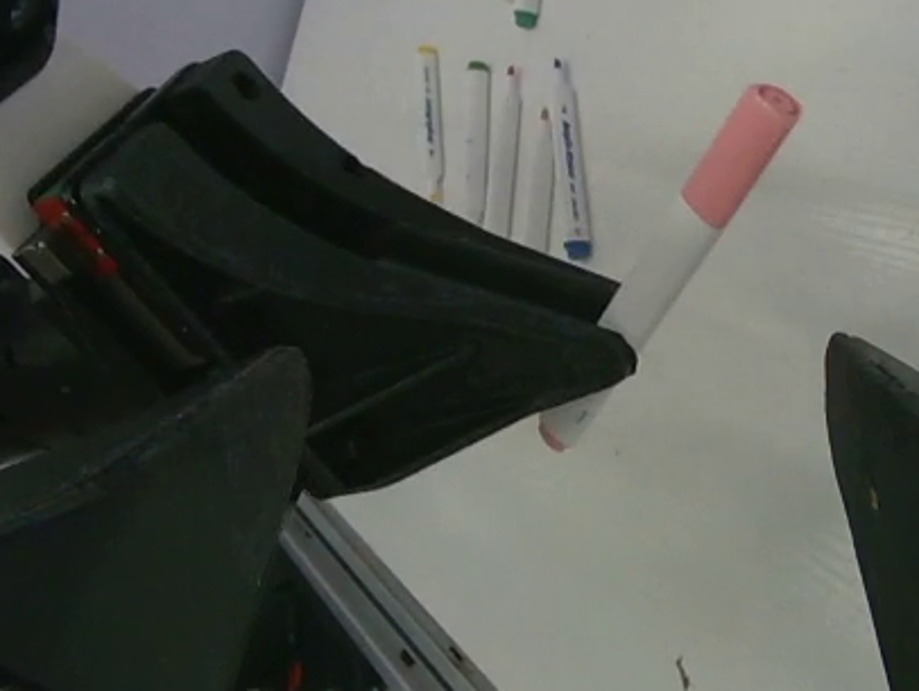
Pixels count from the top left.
Please report the distance between the fingertips and the pink cap at (768, 112). Use inches. 2.7
